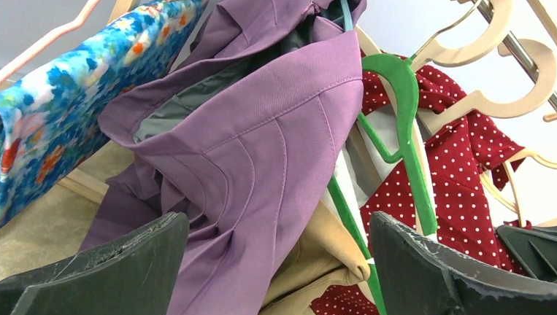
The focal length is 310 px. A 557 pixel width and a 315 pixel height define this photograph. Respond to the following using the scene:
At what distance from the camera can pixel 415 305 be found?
0.292ft

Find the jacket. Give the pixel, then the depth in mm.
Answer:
(272, 147), 248 mm

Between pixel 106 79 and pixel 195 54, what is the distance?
0.185 meters

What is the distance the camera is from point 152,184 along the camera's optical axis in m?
0.540

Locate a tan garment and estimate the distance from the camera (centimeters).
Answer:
[330,257], 26.4 centimeters

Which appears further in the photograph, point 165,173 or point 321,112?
point 165,173

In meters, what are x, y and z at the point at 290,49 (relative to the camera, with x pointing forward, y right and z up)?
(0.286, 0.012, 0.097)

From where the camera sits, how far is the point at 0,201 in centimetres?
22.3

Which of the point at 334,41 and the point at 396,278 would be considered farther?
the point at 334,41

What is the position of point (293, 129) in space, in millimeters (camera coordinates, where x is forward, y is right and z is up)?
(235, 12, 21)

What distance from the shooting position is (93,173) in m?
0.545

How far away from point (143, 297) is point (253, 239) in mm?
130

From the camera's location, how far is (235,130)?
0.842ft

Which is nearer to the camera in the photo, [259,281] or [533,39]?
[259,281]

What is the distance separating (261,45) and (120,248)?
0.240 metres

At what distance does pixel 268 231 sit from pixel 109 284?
0.145 meters

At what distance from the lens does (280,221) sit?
0.734ft

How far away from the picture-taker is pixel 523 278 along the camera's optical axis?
0.068 m

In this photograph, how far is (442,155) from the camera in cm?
31.9
